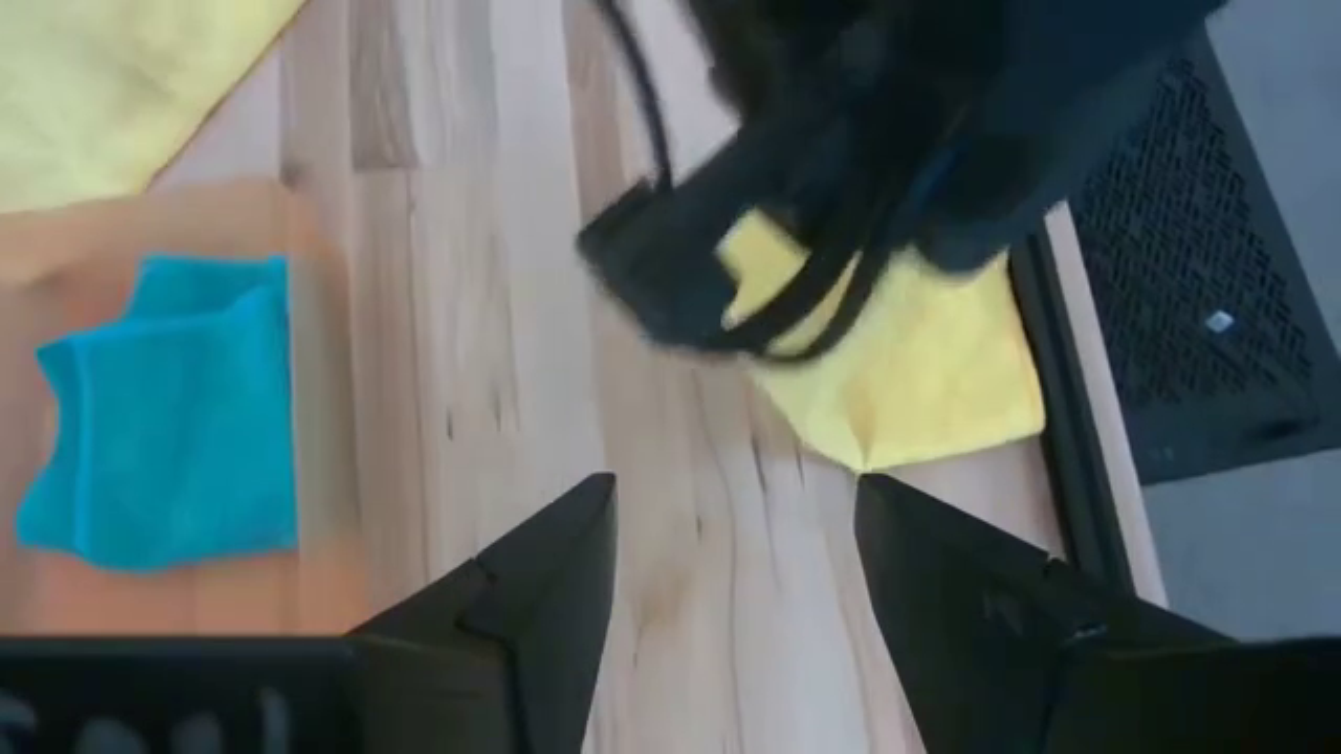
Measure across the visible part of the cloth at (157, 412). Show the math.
Physical span: about 16.2 cm
Opposite edges: (157, 258), (157, 568)
Span in the image = 568 - 258 = 310 px
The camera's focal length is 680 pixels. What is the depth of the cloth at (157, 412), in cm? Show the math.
Distance = focal length * physical span / span in the image = 680 * 16.2 / 310 = 35.5 cm
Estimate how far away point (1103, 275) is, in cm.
65.2
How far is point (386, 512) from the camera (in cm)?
35.6
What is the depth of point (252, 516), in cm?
33.4
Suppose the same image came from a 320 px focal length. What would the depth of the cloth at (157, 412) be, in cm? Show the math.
Distance = focal length * physical span / span in the image = 320 * 16.2 / 310 = 16.7 cm
